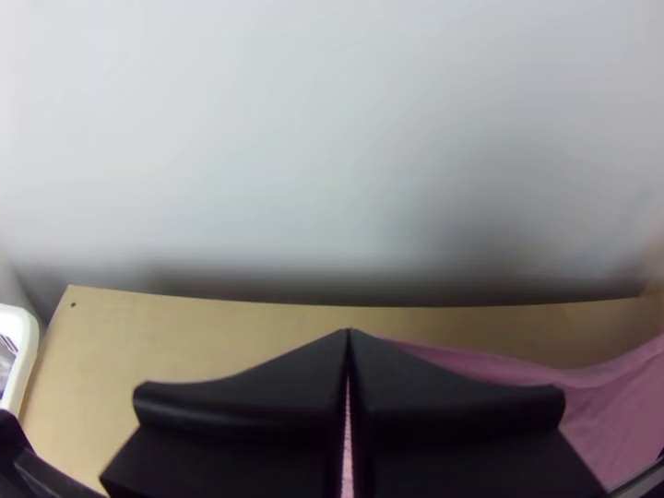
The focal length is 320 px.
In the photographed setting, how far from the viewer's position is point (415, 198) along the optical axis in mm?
348

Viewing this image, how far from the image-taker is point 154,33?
218 millimetres

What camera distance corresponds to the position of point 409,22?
226 mm

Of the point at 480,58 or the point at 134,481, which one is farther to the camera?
the point at 480,58

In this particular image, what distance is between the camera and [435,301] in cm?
45.8

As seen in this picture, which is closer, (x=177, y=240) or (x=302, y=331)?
(x=302, y=331)

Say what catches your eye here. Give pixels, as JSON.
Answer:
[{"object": "cloth", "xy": [609, 406]}]

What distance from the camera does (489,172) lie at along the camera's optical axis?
0.327 metres

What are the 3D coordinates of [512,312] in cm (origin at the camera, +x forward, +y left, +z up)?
(31.3, -20.2, -7.1)

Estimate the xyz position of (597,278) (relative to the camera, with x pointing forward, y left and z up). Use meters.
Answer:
(0.467, -0.524, -0.057)

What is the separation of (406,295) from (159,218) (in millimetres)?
350

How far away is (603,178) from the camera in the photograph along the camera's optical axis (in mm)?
326

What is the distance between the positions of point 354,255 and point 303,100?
0.648 feet

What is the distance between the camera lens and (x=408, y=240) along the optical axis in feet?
1.261

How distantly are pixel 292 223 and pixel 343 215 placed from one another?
5.9 centimetres

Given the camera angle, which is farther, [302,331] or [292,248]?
[292,248]

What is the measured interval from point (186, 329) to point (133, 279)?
22.8 centimetres

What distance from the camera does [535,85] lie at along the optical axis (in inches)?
10.01
